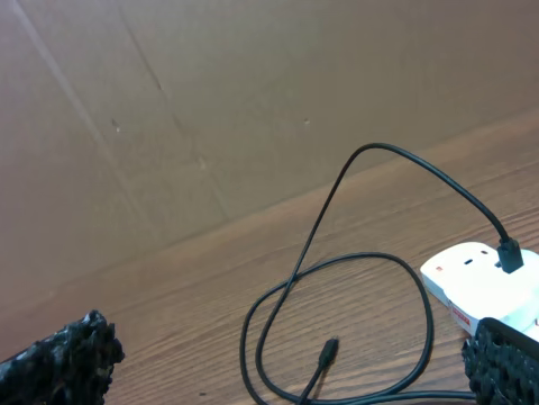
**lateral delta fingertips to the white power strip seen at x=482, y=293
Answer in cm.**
Right: 12.4 cm

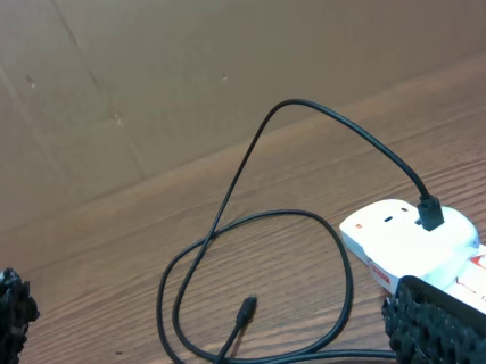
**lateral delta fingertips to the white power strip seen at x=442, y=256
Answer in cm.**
Right: 14.2 cm

